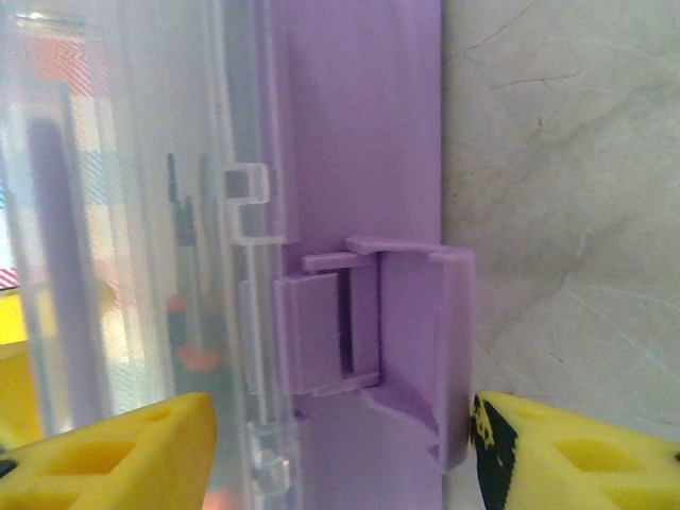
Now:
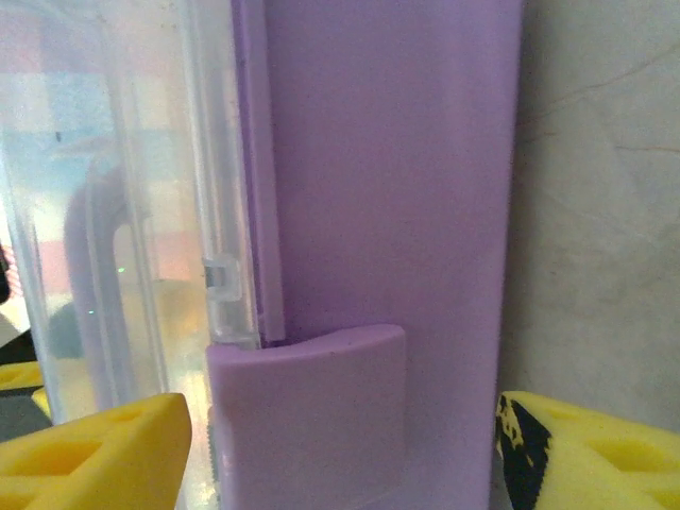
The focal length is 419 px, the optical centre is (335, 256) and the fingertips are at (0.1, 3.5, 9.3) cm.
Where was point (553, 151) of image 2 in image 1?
[447, 101]
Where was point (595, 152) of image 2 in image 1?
[476, 95]
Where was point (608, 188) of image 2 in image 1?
[488, 118]
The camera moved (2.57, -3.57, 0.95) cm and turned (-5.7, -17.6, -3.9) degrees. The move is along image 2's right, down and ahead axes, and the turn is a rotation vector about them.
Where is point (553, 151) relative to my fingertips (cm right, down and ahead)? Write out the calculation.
Match in image 1: (447, 101)
Lens distortion: small
Without the rotation = (447, 101) rotated by (5.7, 17.6, 3.9) degrees = (627, 37)
Shift in y = 37 − 151 = -114 px
Pixels from centre = 37 − 256 = -219 px
Depth = (focal length × move down − pixels from centre × move ahead) / shift = (419 × (-3.57) − (-219) × 0.95) / (-114) = (-1495.83 − (-208.05)) / (-114) = -1287.78 / (-114) = 11.3 cm
Right of the camera = (x − centre x) × depth / focal length = (553 − 335) × 11.3 / 419 = 5.9 cm
Down from the camera = (y − centre y) × depth / focal length = (151 − 256) × 11.3 / 419 = -2.8 cm
From the fingertips = (right, down, depth) − fingertips = (5.9, -2.8, 11.3) − (0.1, 3.5, 9.3) = (5.8, -6.3, 2.0) cm
Between the fingers? no
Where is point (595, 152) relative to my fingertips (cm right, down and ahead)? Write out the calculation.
Match in image 1: (476, 95)
Lens distortion: small
Without the rotation = (476, 95) rotated by (5.7, 17.6, 3.9) degrees = (670, 27)
Shift in y = 27 − 152 = -125 px
Pixels from centre = 27 − 256 = -229 px
Depth = (focal length × move down − pixels from centre × move ahead) / shift = (419 × (-3.57) − (-229) × 0.95) / (-125) = (-1495.83 − (-217.55)) / (-125) = -1278.28 / (-125) = 10.2 cm
Right of the camera = (x − centre x) × depth / focal length = (595 − 335) × 10.2 / 419 = 6.3 cm
Down from the camera = (y − centre y) × depth / focal length = (152 − 256) × 10.2 / 419 = -2.5 cm
From the fingertips = (right, down, depth) − fingertips = (6.3, -2.5, 10.2) − (0.1, 3.5, 9.3) = (6.2, -6.0, 0.9) cm
Between the fingers? no
